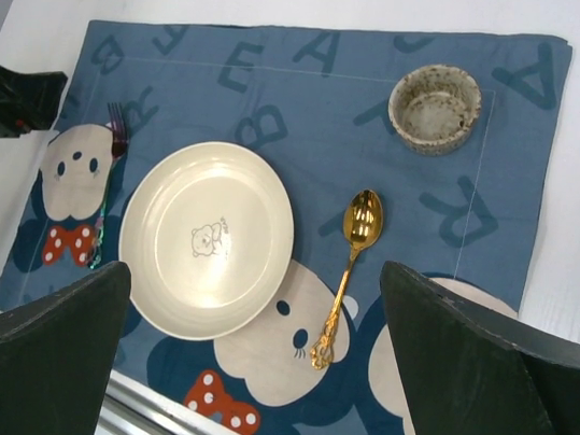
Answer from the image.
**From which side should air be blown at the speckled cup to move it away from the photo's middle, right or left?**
Left.

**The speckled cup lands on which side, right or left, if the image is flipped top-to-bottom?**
Right.

